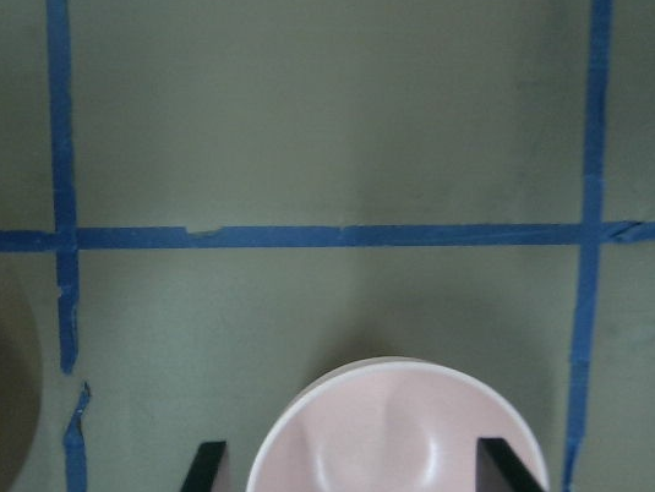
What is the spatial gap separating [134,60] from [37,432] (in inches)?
6.99

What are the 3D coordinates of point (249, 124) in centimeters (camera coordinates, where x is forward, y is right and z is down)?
(25.6, -3.5, -5.5)

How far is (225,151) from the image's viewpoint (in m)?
0.256

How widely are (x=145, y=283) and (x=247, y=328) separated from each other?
0.052 meters

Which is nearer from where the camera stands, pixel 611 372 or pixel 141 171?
pixel 141 171

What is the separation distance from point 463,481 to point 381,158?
15.4 cm

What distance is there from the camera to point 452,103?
0.262 meters

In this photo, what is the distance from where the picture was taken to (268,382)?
267 millimetres

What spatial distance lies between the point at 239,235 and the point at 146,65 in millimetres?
85

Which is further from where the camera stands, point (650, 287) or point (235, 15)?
point (650, 287)

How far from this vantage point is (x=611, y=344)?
0.278 meters

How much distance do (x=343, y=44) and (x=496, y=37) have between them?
0.226ft

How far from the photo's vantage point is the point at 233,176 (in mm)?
257

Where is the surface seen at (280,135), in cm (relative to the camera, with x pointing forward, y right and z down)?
(25.7, -2.1, -5.0)

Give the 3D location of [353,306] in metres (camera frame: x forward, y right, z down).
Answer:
(0.267, 0.012, 0.028)

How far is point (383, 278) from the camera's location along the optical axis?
0.875 ft

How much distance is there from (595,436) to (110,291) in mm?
244

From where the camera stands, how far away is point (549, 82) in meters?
0.264

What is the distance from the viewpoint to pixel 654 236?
0.900 feet

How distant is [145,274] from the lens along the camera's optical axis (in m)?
0.258

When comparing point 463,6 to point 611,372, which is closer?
point 463,6
